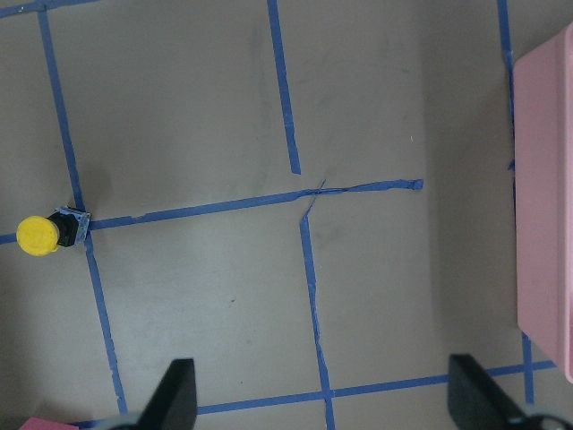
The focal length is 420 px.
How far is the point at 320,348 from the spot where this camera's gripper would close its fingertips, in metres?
0.335

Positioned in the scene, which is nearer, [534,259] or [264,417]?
[534,259]

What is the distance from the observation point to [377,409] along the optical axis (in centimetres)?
49.0

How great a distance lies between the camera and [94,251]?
0.469m

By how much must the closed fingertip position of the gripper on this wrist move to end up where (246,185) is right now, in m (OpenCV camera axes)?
(-0.057, -0.092, 0.296)

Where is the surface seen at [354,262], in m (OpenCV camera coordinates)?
(0.075, 0.051, 0.466)

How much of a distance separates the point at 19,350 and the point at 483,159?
22.53 inches

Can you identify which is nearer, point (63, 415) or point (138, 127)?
point (138, 127)

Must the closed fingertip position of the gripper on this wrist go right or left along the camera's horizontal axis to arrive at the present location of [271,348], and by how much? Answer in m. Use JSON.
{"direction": "left", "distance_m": 0.031}

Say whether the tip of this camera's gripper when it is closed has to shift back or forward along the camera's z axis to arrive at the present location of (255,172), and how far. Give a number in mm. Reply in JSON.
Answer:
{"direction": "forward", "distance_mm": 293}

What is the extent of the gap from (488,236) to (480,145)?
101mm

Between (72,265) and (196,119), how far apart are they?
21.8 centimetres

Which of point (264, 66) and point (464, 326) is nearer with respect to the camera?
point (264, 66)

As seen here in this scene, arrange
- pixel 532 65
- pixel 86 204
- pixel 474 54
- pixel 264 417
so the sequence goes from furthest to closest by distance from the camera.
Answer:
pixel 264 417
pixel 86 204
pixel 474 54
pixel 532 65

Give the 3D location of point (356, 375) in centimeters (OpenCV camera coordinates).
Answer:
(8.0, 18.6, 48.4)

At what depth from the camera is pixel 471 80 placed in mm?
437

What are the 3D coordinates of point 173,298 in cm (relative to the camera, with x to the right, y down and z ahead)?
(-13.1, 9.4, 47.5)

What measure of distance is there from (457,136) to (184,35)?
309mm

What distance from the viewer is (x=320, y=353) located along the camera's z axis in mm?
482

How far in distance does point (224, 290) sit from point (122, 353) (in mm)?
143

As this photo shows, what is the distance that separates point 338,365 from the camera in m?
0.483

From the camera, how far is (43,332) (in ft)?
1.586

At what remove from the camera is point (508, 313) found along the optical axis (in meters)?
0.472

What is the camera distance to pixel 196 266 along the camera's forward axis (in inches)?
18.48

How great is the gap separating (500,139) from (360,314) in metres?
0.245

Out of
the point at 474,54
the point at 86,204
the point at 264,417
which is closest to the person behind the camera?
the point at 474,54

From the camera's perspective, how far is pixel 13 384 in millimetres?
493
